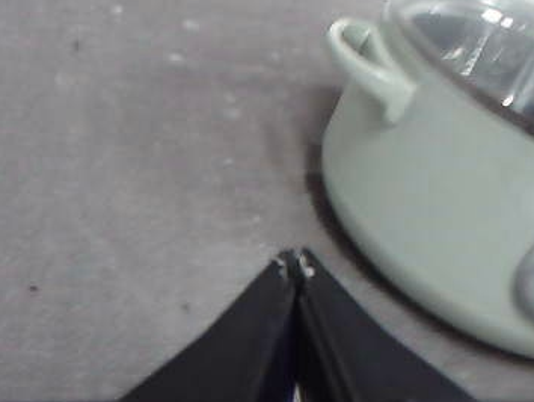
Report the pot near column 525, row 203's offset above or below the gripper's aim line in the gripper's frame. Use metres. down by 0.072 m
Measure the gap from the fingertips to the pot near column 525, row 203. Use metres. 0.220 m
